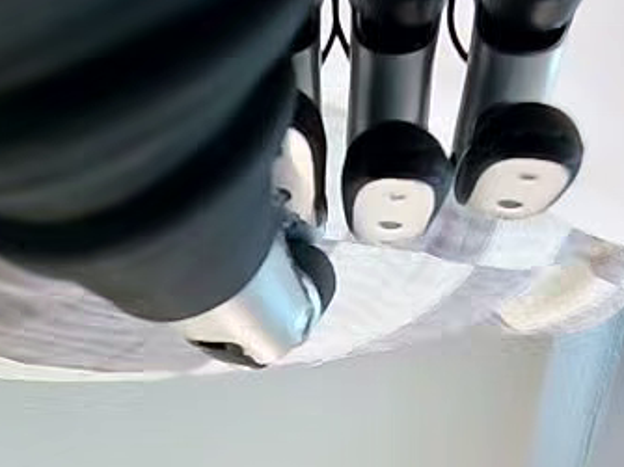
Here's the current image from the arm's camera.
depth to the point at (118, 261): 6.7cm
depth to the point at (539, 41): 10.8cm
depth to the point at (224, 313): 9.2cm
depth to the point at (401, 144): 12.2cm
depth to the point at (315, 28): 11.1cm
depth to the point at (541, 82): 11.6cm
